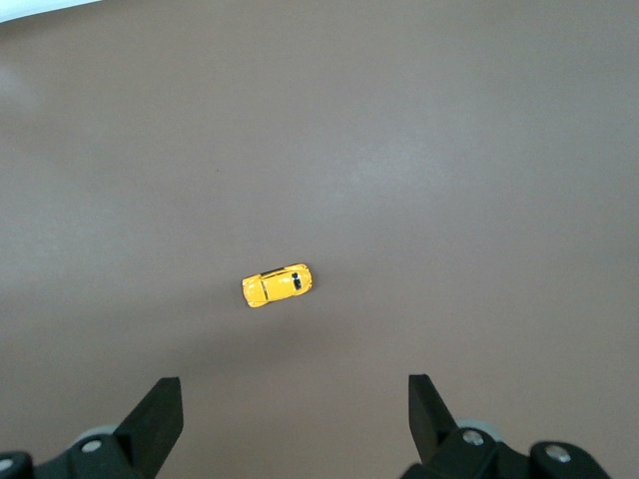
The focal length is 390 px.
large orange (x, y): Large orange not found.
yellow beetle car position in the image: <279, 286>
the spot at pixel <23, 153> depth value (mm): 603
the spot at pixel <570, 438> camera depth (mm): 606
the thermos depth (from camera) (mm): Not visible.
